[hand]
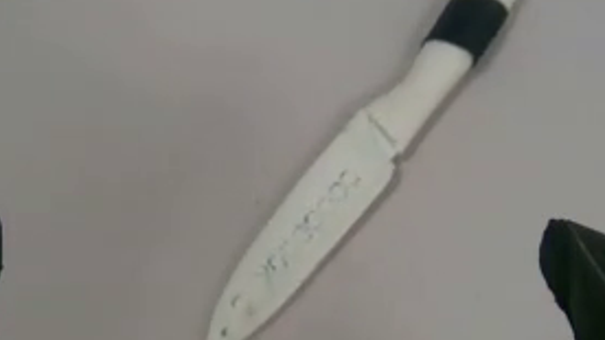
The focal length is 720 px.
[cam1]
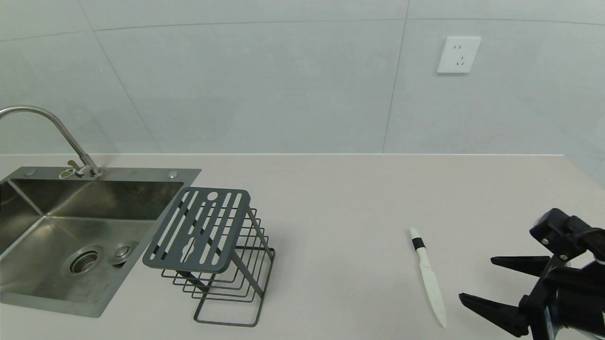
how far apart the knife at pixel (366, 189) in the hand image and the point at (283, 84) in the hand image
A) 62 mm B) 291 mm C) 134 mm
A
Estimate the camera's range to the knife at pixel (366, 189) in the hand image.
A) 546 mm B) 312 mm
B
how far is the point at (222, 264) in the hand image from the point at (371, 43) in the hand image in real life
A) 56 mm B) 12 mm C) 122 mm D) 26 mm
C
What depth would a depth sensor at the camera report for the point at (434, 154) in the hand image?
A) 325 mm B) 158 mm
A
